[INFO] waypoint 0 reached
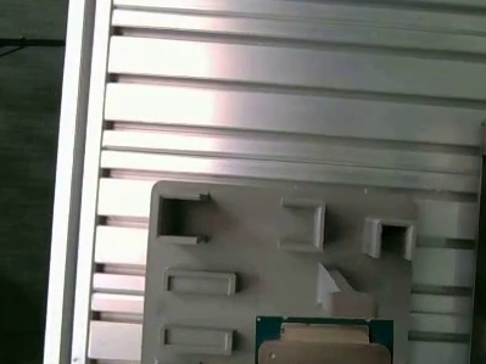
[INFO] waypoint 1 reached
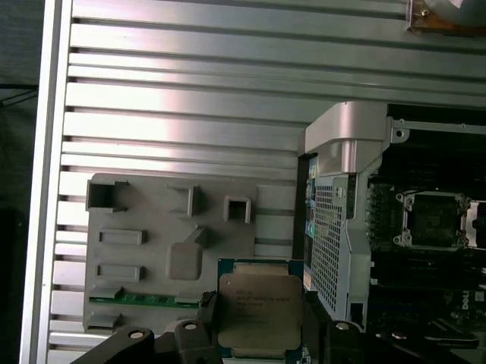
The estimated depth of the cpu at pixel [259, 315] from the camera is 15.3 centimetres.
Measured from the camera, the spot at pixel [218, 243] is 39.6 centimetres away.
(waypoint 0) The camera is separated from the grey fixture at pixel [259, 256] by 39.6 centimetres.
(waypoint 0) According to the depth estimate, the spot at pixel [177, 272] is 39.0 centimetres from the camera.
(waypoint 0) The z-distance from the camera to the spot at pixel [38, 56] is 131.6 centimetres.
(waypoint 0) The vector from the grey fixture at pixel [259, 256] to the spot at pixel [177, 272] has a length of 6.7 centimetres.
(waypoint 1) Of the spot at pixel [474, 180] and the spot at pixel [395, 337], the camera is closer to the spot at pixel [395, 337].
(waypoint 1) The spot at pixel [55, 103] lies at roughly 40.0 centimetres from the camera.
